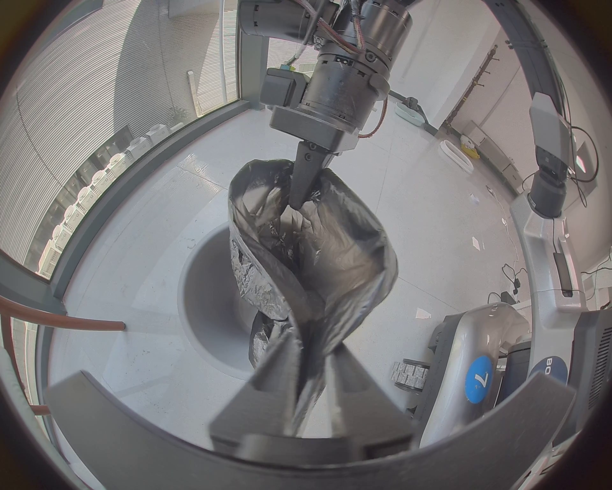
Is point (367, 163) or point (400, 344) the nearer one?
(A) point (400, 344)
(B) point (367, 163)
(A)
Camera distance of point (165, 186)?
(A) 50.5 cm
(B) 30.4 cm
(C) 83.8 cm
(A)
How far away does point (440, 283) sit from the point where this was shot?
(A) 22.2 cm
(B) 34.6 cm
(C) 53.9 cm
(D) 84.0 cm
(C)
